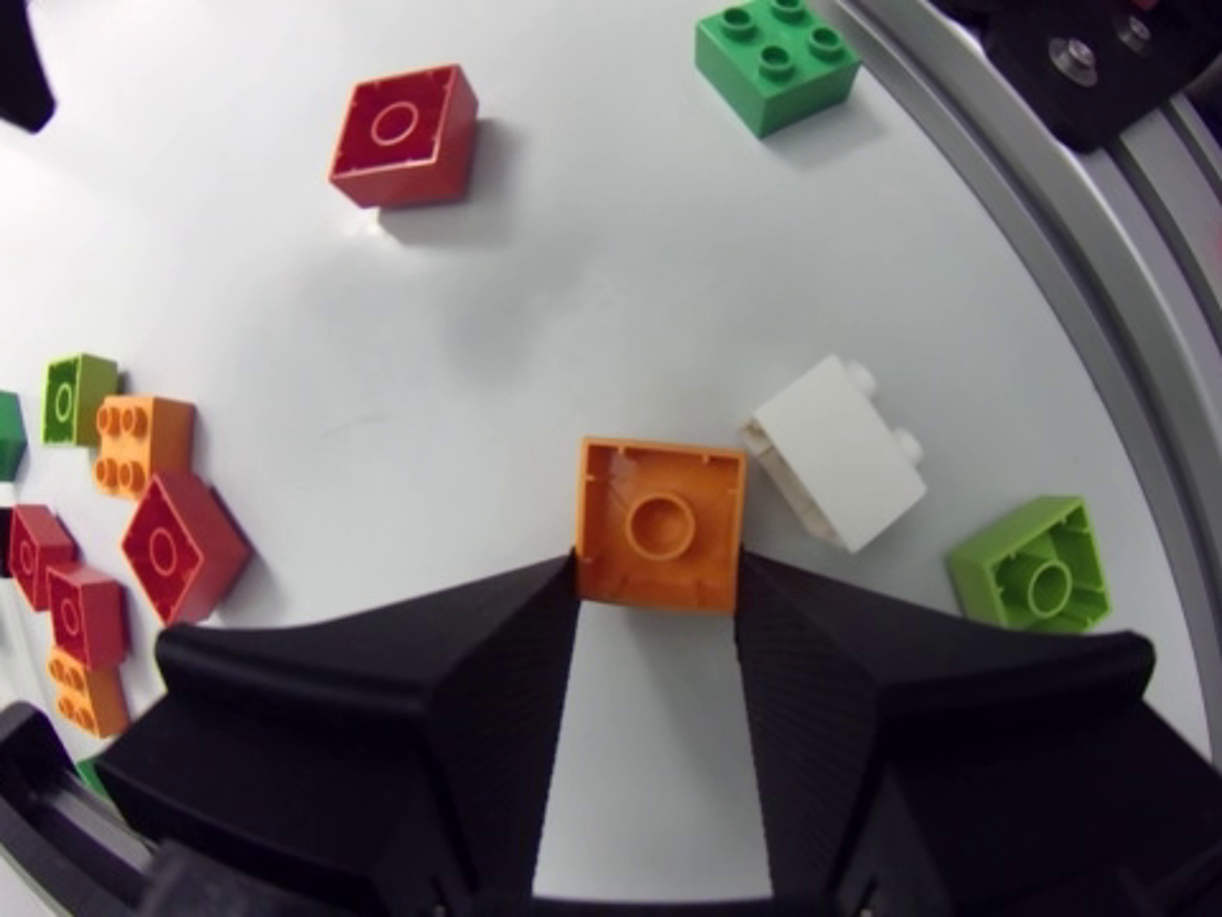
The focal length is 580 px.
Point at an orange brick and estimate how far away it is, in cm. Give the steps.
Location: (658, 520)
Edges: (651, 610), (664, 445)
Size in pixels = sqrt((664 - 651)**2 + (610 - 445)**2) = 166 px
Actual size ~ 3.3 cm
Depth = focal length * actual size / size in pixels = 580 * 3.3 / 166 = 11.5 cm
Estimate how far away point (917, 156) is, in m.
0.137
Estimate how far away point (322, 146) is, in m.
0.146
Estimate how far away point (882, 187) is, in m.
0.136
